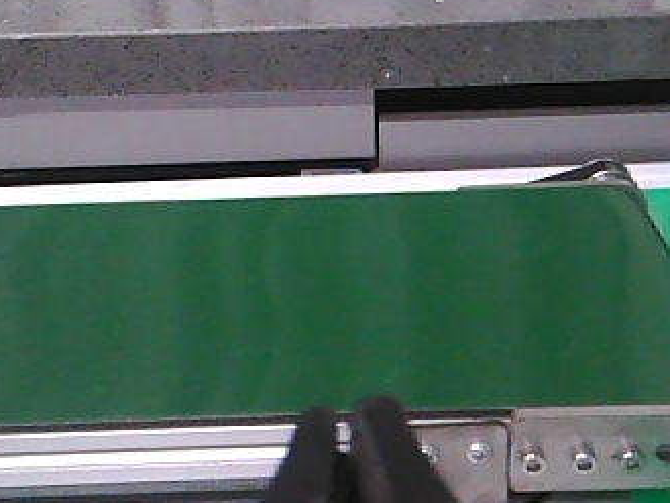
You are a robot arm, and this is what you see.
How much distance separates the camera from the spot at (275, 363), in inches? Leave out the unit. 12.8
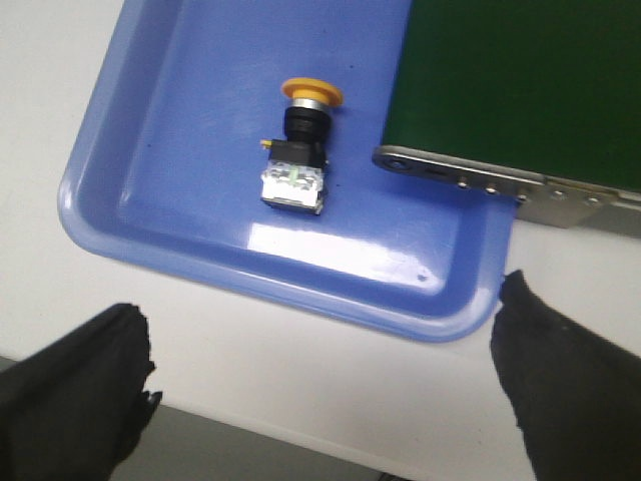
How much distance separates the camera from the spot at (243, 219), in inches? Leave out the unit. 12.3
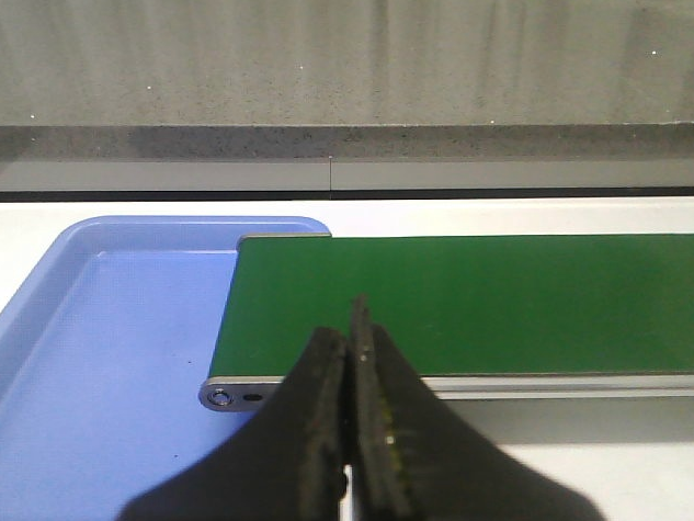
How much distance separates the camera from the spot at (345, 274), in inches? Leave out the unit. 16.5
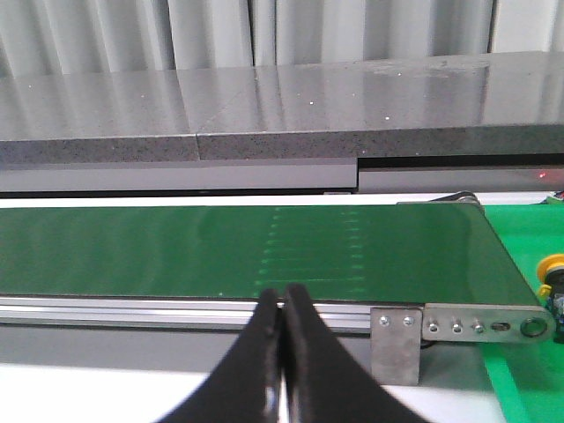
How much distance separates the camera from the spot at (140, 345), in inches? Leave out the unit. 14.8
